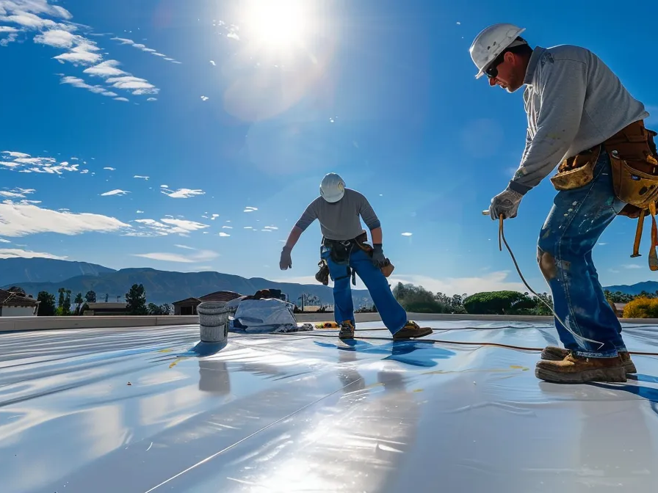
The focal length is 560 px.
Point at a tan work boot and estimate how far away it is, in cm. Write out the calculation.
Location: (581, 370)
Edges: (536, 371), (624, 370)
Apparent span = sqrt((624 - 536)**2 + (371 - 370)**2) = 88 px
Real span ~ 35.3 cm
Depth = focal length * real span / apparent span = 560 * 35.3 / 88 = 224.6 cm
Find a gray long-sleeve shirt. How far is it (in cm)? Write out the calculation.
Location: (569, 109)
Edges: (516, 191), (601, 61)
Apparent span = sqrt((601 - 516)**2 + (191 - 61)**2) = 155 px
Real span ~ 62.9 cm
Depth = focal length * real span / apparent span = 560 * 62.9 / 155 = 227.3 cm
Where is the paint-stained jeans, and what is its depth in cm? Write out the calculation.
Location: (579, 268)
Edges: (584, 355), (601, 152)
Apparent span = sqrt((601 - 584)**2 + (355 - 152)**2) = 204 px
Real span ~ 85.3 cm
Depth = focal length * real span / apparent span = 560 * 85.3 / 204 = 234.2 cm
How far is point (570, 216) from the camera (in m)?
2.341
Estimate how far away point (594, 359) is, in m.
2.282
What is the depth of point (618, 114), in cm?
228.1
